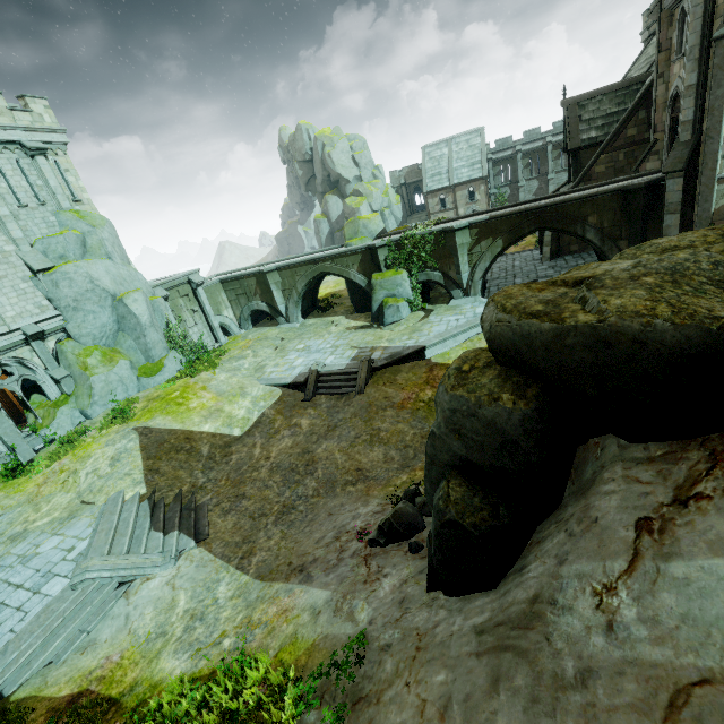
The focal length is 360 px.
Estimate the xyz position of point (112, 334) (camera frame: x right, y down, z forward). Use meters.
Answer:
(-14.39, -1.60, 20.89)

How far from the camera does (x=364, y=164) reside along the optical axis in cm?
5447

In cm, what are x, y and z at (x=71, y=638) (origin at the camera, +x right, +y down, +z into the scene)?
(-758, 722, 945)

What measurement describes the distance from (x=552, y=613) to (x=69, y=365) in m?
23.9

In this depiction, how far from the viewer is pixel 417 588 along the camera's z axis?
20.1 ft

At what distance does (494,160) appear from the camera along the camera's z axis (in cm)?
5075

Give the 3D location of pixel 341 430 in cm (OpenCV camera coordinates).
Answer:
(-92, 300, 1584)

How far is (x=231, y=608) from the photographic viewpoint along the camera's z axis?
9.12 meters

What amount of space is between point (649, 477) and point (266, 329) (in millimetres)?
29292

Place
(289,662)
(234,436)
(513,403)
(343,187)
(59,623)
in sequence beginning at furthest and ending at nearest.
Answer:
1. (343,187)
2. (234,436)
3. (59,623)
4. (289,662)
5. (513,403)

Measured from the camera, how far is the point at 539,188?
166ft

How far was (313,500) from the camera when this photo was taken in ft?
42.8

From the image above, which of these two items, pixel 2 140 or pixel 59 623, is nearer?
pixel 59 623

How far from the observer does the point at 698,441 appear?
139 inches

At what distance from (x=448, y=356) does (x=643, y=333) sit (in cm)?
1616

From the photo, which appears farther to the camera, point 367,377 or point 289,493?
point 367,377

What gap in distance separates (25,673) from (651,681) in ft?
42.2

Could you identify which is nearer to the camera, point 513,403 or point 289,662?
point 513,403

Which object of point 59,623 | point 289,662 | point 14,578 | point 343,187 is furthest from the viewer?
point 343,187

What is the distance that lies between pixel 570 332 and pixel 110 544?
1430 cm

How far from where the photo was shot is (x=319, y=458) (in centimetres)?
1462

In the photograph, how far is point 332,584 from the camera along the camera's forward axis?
8070 millimetres

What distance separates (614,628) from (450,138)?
5926 cm
